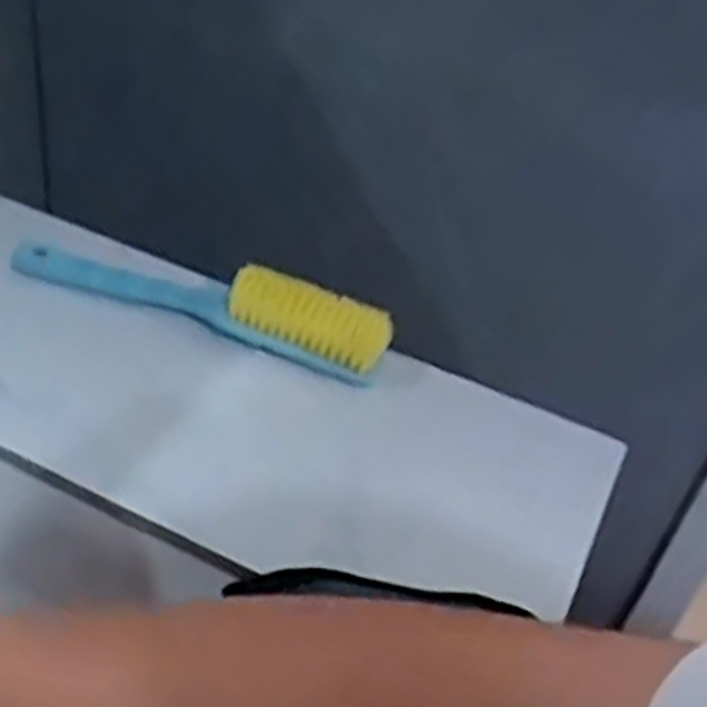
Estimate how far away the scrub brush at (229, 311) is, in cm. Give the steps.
Opposite edges: (22, 245), (377, 363)
Real size across the line of sight: about 21.7 cm
Size in pixels = sqrt((377 - 22)^2 + (363 - 245)^2) = 374 px
Focal length: about 1020 px
Depth = focal length * real size / size in pixels = 1020 * 21.7 / 374 = 59.2 cm
